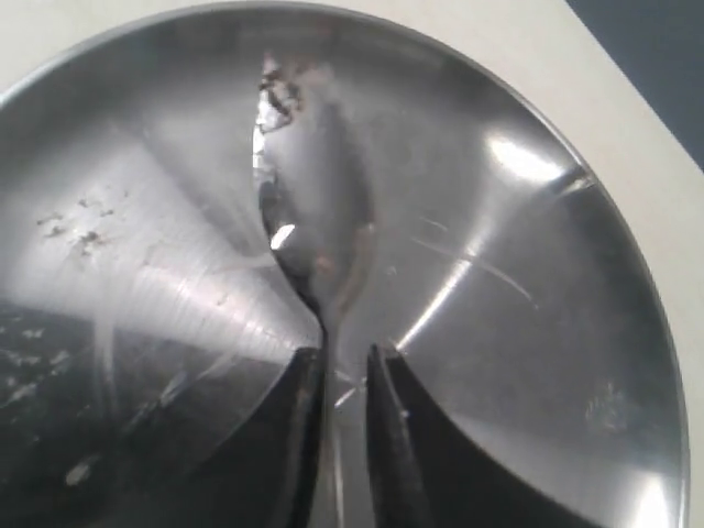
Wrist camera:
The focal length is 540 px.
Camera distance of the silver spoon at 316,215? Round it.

18 cm.

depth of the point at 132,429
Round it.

14 cm.

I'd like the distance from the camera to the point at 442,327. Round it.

19 cm.

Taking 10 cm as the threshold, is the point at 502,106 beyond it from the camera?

Yes.

